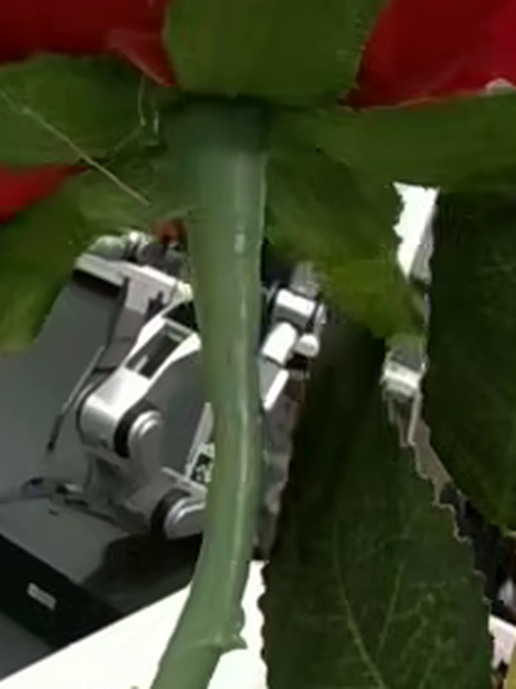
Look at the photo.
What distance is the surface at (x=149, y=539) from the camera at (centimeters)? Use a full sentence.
Relative to the camera, the surface at (x=149, y=539) sits at a depth of 251.5 cm.
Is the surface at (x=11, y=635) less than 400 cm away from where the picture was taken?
yep
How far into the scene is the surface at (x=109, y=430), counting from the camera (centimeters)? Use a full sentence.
The surface at (x=109, y=430) sits 216.4 cm from the camera.
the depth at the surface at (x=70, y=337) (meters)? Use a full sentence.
The surface at (x=70, y=337) is at a depth of 5.092 m.
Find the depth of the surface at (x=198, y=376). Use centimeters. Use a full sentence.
The surface at (x=198, y=376) is at a depth of 232.2 cm.
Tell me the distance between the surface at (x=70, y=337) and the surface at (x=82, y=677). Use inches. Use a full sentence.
The surface at (x=70, y=337) and the surface at (x=82, y=677) sit about 173.1 in from each other.
